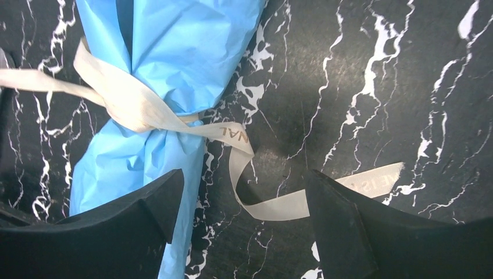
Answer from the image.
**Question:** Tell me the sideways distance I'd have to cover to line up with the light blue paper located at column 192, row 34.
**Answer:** Should be 2.8 centimeters to the left.

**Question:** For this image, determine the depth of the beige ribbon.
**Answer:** About 17.7 centimeters.

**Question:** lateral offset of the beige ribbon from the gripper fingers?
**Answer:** I'd say 7.1 centimeters to the left.

